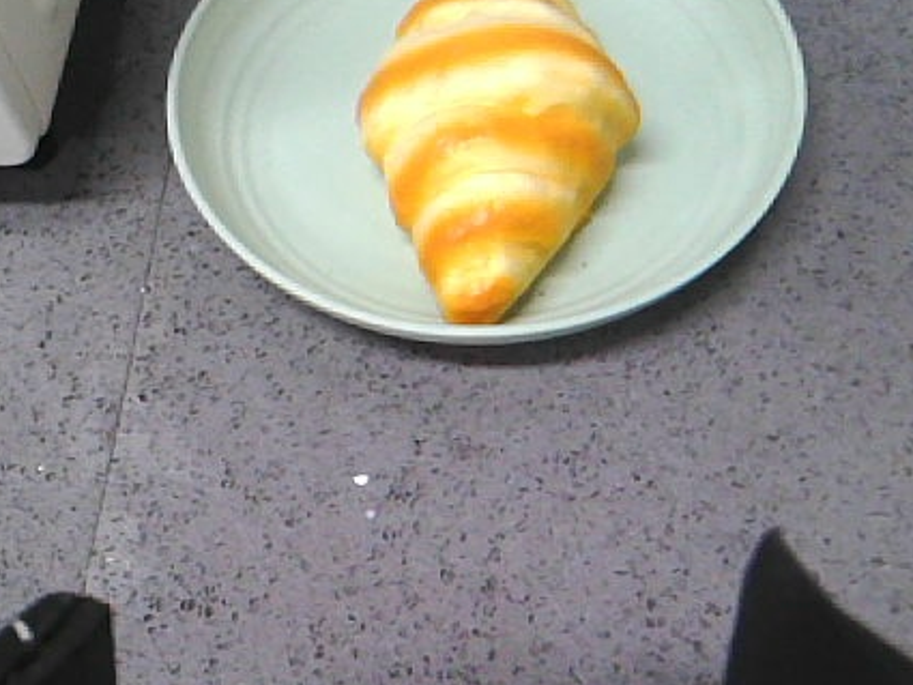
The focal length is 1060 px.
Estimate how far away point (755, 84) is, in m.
0.335
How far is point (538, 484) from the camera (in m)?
0.290
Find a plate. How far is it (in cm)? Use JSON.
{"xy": [284, 41], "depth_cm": 37.1}
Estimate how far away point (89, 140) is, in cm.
36.6
